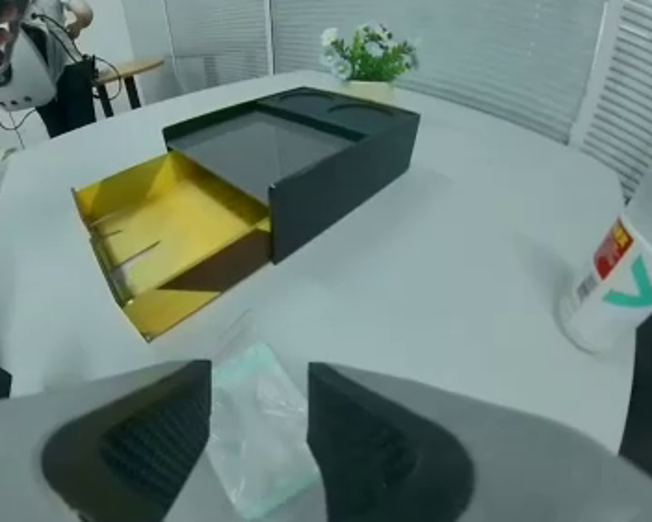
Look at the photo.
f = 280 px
Input: Report the point-to-point distance between the surface at (177,52) and the packet at (260,448). Answer in millimetres. Use a full sentence.
Output: The vector from the surface at (177,52) to the packet at (260,448) has a length of 2260 mm.
Input: So which is further, the packet at (260,448) or the surface at (21,227)? Use a full sentence.
Output: Of the packet at (260,448) and the surface at (21,227), the more remote from the camera is the surface at (21,227).
Input: Find the distance between the surface at (43,275) and the camera. Answer in millimetres. Use a full sentence.
Output: Relative to the camera, the surface at (43,275) sits at a depth of 198 mm.
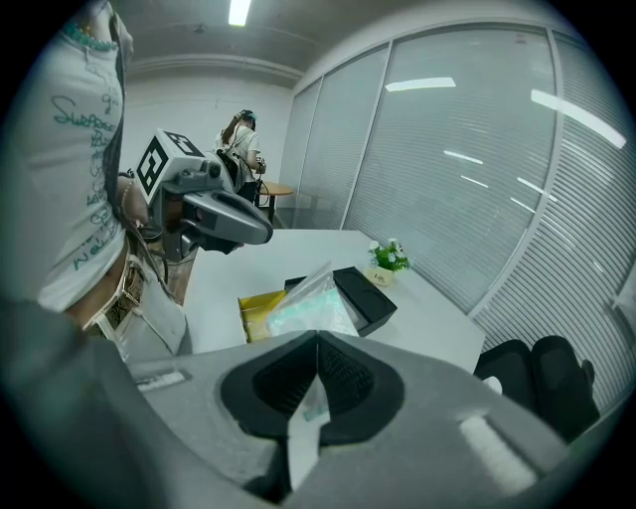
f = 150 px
Input: Report the point-to-point distance between the surface at (203,211) and the packet at (306,306). Answer in millimetres. Use a full sentence.
Output: The vector from the surface at (203,211) to the packet at (306,306) has a length of 145 mm.
Input: So which is further, the packet at (306,306) or the surface at (450,281)? Use a full sentence.
Output: Of the packet at (306,306) and the surface at (450,281), the more remote from the camera is the surface at (450,281).
Input: Find the distance between the surface at (203,211) and the camera. Answer in millimetres. Use a full sentence.
Output: Relative to the camera, the surface at (203,211) sits at a depth of 132 mm.
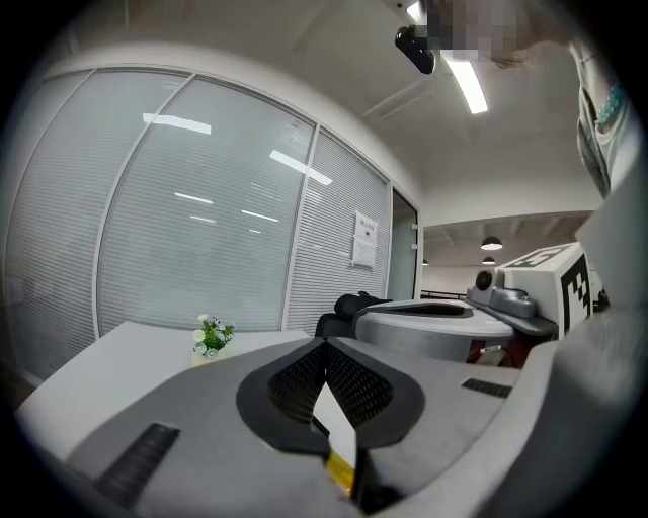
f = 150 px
Input: Report the point-to-point distance between the surface at (430,180) and the small potted plant at (213,333). Answer in millimetres. Use a full sentence.
Output: The vector from the surface at (430,180) to the small potted plant at (213,333) has a length of 3454 mm.
Input: So which is further, the small potted plant at (213,333) or the surface at (187,270)? Use a full sentence.
Output: Of the small potted plant at (213,333) and the surface at (187,270), the more remote from the camera is the surface at (187,270).
Input: Find the distance between the surface at (430,180) and the camera. Answer in millimetres. Use a full sentence.
Output: Relative to the camera, the surface at (430,180) sits at a depth of 2321 mm.
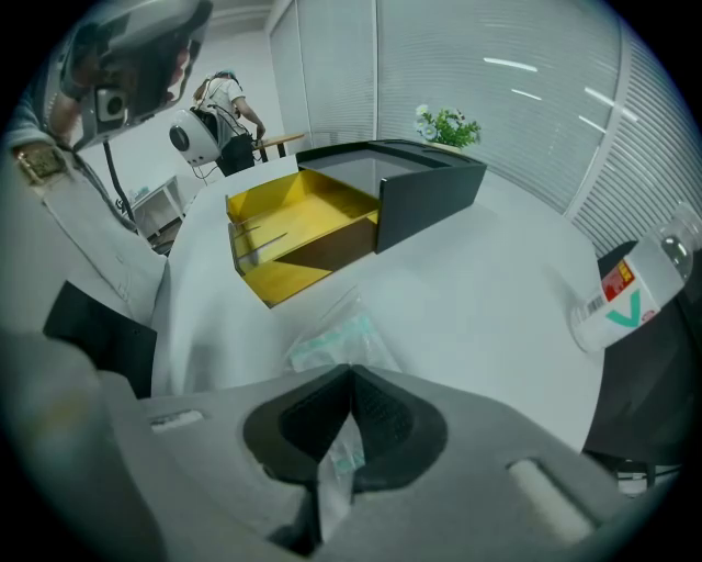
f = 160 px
Input: Report the point-to-point distance between the surface at (433,159) and the surface at (226,319). Answer in millimetres. Use a full sentence.
Output: The vector from the surface at (433,159) to the surface at (226,319) has a length of 327 mm.
Input: So which is further, the surface at (433,159) or the surface at (461,343)? Use a full sentence.
Output: Of the surface at (433,159) and the surface at (461,343), the more remote from the camera is the surface at (433,159).
Input: Find the distance between the surface at (285,315) and the camera. Answer in millimetres. Use a full sentence.
Output: Relative to the camera, the surface at (285,315) sits at a depth of 140 mm.
